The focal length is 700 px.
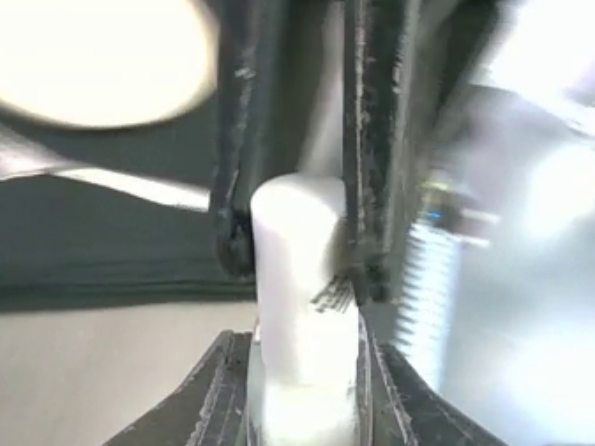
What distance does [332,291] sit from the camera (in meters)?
0.104

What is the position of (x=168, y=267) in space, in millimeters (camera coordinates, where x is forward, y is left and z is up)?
(465, 86, -30)

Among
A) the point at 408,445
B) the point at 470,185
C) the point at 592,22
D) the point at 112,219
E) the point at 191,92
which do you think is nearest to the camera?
the point at 408,445

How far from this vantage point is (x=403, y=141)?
9.7cm

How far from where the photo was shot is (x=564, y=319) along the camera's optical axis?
24.51 inches

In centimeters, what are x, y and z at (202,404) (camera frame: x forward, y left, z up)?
(9.9, 1.4, -2.6)

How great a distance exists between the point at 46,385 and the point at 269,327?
0.328m

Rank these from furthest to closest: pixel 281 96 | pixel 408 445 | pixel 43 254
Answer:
pixel 43 254 → pixel 281 96 → pixel 408 445

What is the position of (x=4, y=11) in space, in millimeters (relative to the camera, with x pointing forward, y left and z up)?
(525, 217, 156)

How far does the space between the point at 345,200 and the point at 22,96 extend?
0.440 m

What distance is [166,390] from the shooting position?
425 millimetres

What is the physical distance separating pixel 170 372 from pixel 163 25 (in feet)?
0.994

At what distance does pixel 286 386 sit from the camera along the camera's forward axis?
0.368 ft

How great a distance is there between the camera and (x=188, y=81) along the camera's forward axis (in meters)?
0.563

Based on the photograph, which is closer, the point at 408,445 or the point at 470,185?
the point at 408,445

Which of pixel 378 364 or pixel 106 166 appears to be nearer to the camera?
pixel 378 364

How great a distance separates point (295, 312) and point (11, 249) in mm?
360

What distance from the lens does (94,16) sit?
22.17 inches

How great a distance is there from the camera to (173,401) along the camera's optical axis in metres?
0.099

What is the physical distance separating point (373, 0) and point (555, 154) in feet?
2.420

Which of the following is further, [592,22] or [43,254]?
[592,22]

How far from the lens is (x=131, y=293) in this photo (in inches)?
17.58

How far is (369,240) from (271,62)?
29 mm
